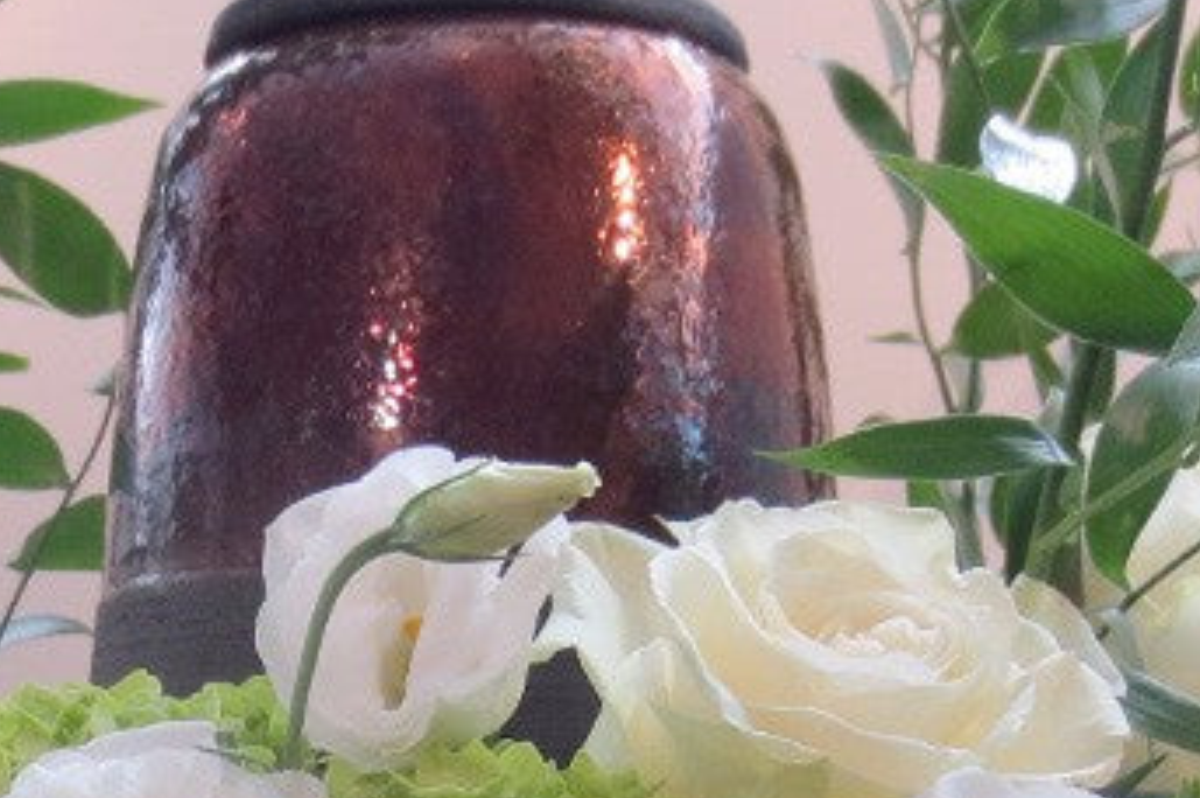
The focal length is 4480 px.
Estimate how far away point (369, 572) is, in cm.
79.1
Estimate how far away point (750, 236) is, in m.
1.058
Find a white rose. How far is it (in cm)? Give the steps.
Location: (830, 659)
Edge pixels: (558, 624), (1117, 701)
Apparent size = √((1117 - 558)² + (701 - 624)²) = 564 px
True size ≈ 10.2 cm
Distance from the camera = focal length × true size / apparent size = 4480 × 10.2 / 564 = 81.0 cm
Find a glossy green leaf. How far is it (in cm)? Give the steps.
Location: (1058, 260)
Edge pixels: (900, 166), (1180, 330)
Apparent size = √((1180 - 900)² + (330 - 166)²) = 324 px
True size ≈ 6.2 cm
Distance from the camera = focal length × true size / apparent size = 4480 × 6.2 / 324 = 85.7 cm
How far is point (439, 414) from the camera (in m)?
1.011
